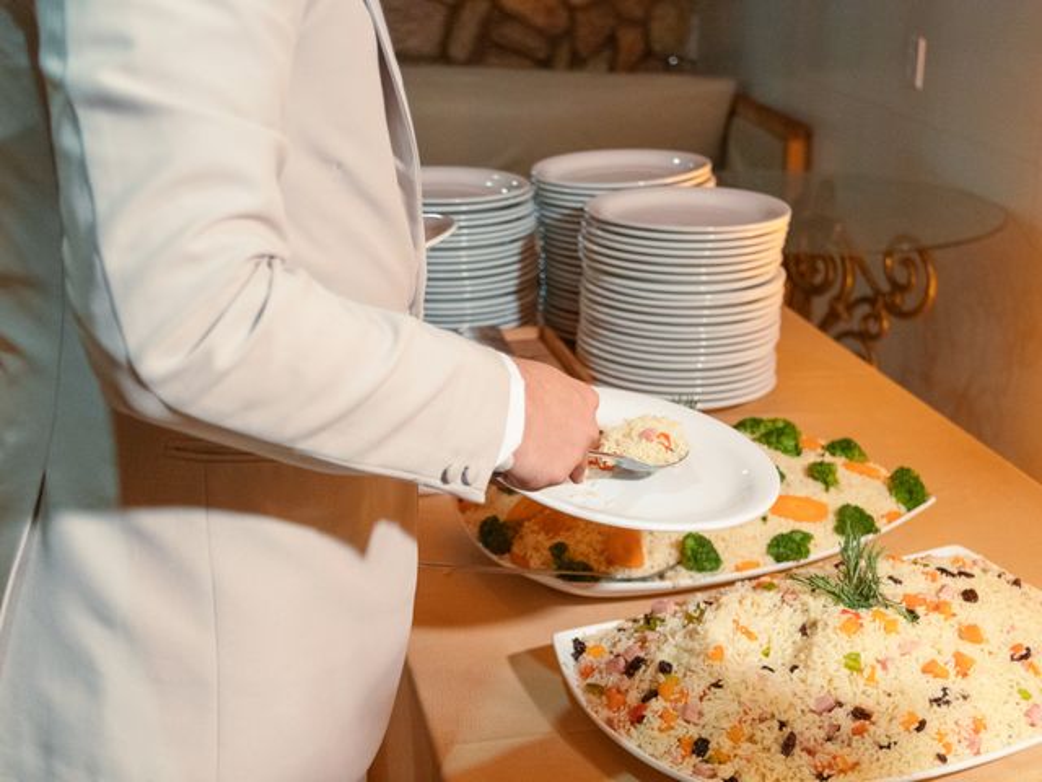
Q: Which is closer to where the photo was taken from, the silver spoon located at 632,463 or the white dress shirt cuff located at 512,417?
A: white dress shirt cuff
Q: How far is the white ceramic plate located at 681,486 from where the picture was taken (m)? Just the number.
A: 1.94
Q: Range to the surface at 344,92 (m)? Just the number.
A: 1.58
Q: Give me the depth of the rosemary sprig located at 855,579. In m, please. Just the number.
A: 1.76
